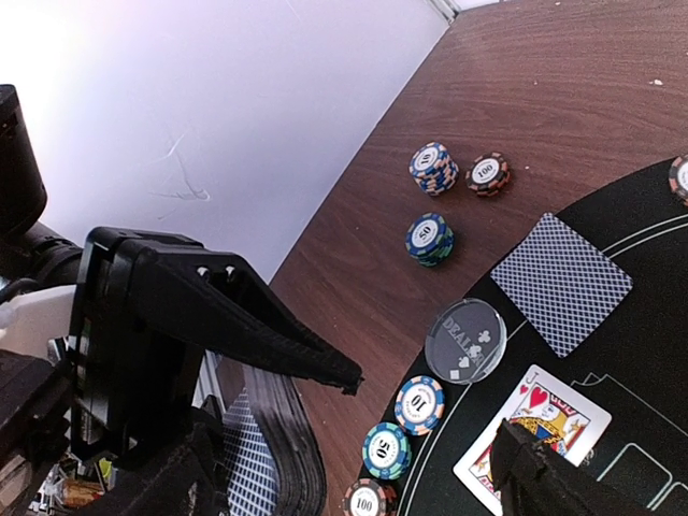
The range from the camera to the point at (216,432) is 5.7 in.
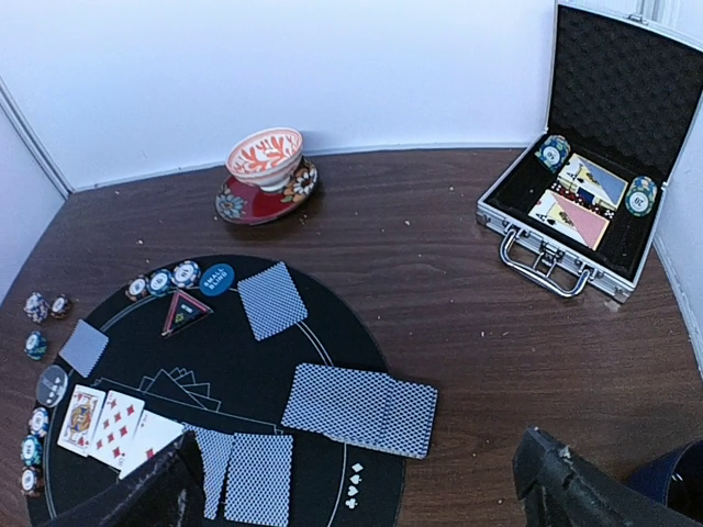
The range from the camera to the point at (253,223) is 19.3 in.
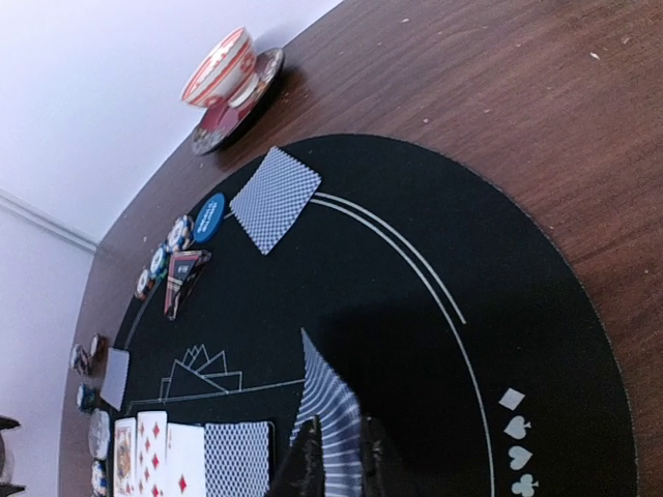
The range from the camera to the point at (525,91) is 6.0 in.
